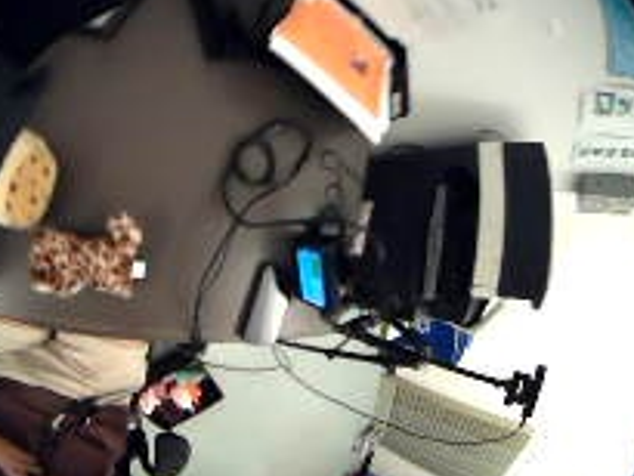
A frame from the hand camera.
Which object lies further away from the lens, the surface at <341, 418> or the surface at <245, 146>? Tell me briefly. That would be the surface at <341, 418>.
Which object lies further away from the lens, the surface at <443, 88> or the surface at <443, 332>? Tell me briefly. That would be the surface at <443, 332>.
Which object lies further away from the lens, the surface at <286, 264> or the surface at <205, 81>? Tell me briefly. That would be the surface at <286, 264>.
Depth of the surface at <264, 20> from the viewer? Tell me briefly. That's 31.2 cm.
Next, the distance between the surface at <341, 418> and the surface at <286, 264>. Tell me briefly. Close to 222.6 cm.
